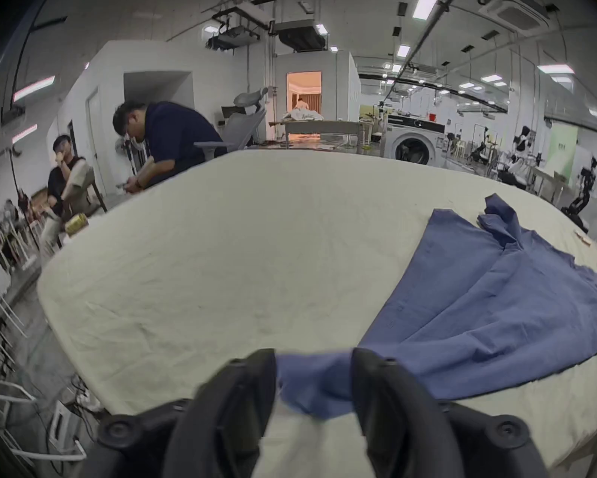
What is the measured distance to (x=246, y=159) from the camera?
0.927 meters

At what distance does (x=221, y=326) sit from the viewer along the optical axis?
195 millimetres

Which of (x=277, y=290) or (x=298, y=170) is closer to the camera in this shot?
(x=277, y=290)

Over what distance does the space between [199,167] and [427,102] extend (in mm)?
8043

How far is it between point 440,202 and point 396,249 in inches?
11.71

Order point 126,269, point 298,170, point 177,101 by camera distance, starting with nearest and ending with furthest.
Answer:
point 126,269 → point 298,170 → point 177,101

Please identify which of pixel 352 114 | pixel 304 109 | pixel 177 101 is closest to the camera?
pixel 304 109

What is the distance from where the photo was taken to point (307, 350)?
17.3 centimetres

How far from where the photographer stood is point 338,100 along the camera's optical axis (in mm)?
5681

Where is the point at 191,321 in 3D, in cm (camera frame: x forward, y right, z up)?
(19.9, -11.6, -8.5)

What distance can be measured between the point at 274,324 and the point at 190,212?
1.159 ft

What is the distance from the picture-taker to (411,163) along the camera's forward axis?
88.2cm

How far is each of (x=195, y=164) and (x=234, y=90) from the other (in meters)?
5.964

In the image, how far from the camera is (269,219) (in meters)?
0.386

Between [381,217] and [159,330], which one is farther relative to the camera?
[381,217]

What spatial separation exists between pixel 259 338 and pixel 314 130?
213.9cm

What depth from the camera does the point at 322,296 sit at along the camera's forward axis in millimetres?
227

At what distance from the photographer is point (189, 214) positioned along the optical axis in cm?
42.5

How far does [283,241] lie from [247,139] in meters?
1.308

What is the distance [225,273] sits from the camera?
26.3 centimetres

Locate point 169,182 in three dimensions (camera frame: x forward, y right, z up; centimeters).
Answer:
(68.9, -48.2, 21.8)

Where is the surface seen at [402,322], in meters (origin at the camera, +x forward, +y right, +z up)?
(0.188, 0.107, -0.085)

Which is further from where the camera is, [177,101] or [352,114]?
[352,114]
